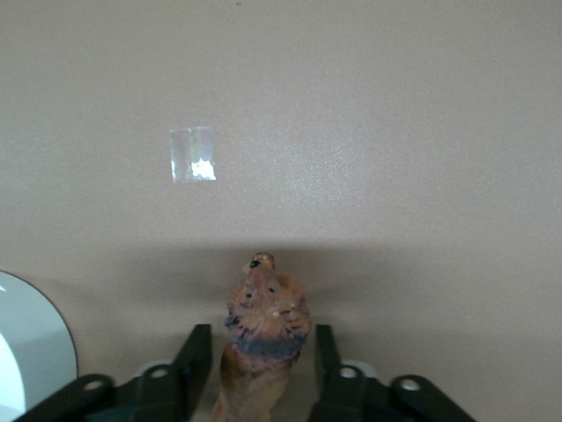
[request] The gripper should point straight at the lion statue at pixel (262, 316). How far must it move in each in-plane direction (cm)?
[reply] right 0.4 and up 3.3
[request] Depth to the lion statue at pixel (262, 316), please. Report lengths in cm. Number only.
[reply] 11.3
